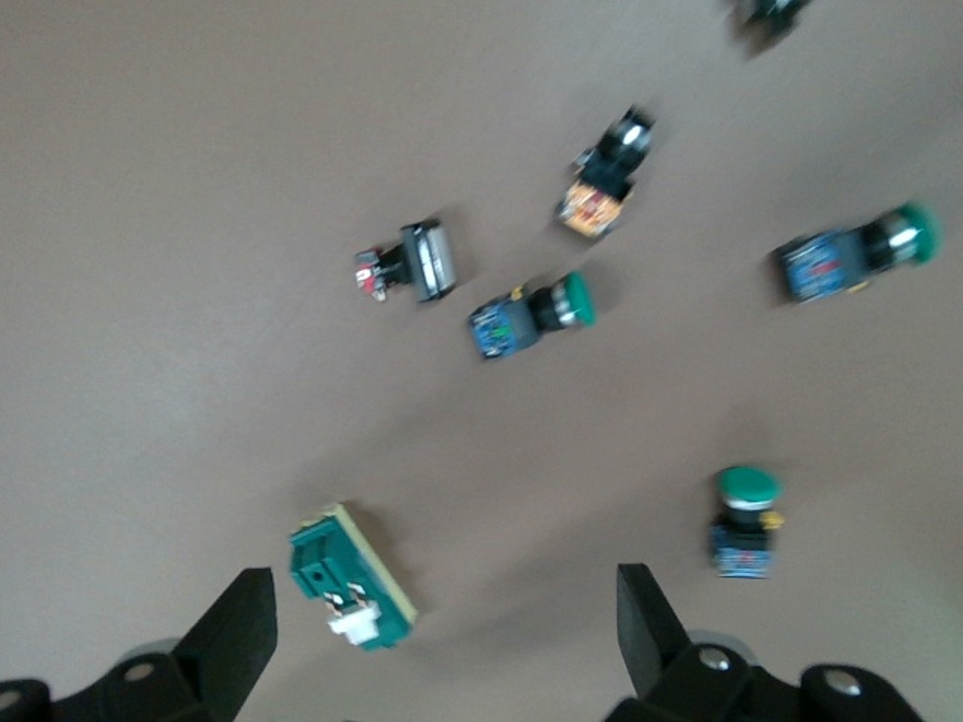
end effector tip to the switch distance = 0.31 metres
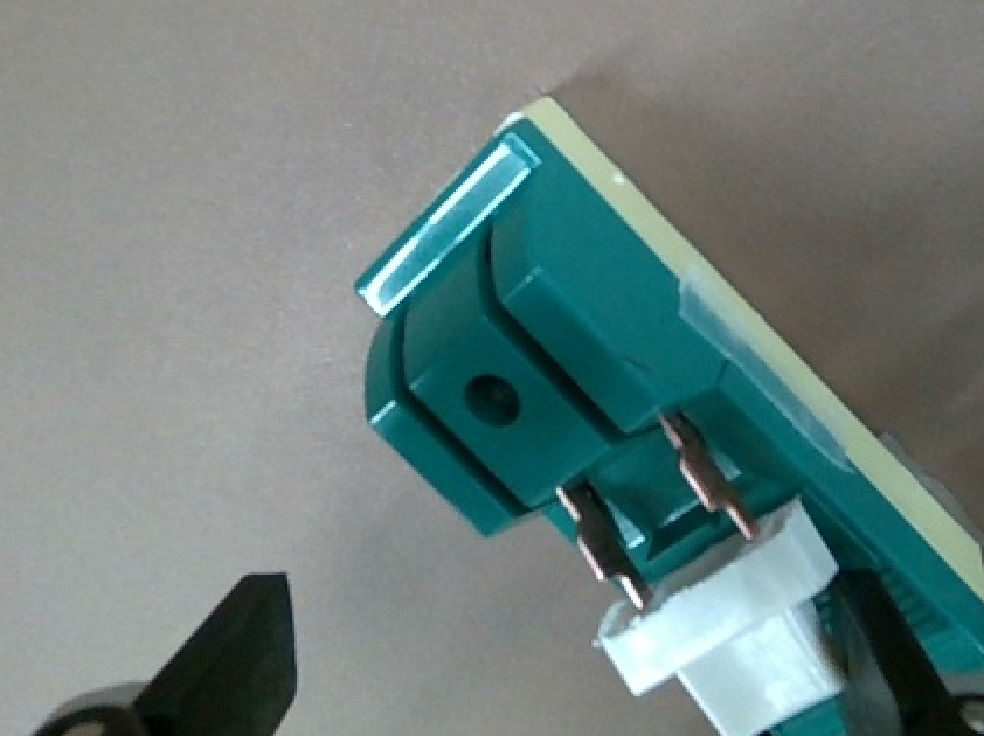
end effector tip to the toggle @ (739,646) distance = 0.04 metres
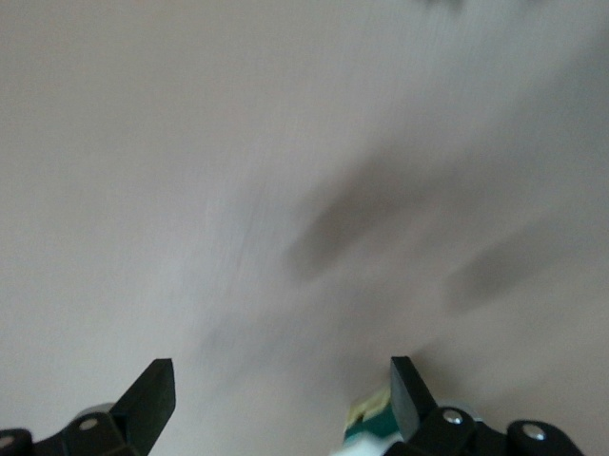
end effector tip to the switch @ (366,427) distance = 0.06 metres
